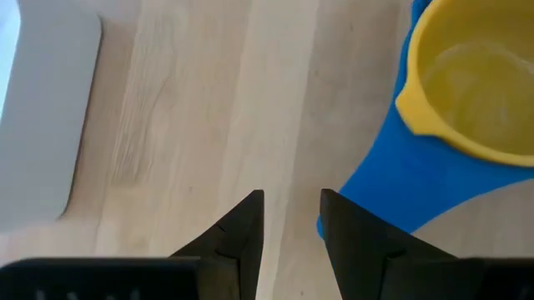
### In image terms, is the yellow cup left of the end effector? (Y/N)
N

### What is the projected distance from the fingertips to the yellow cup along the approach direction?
~2.4 centimetres

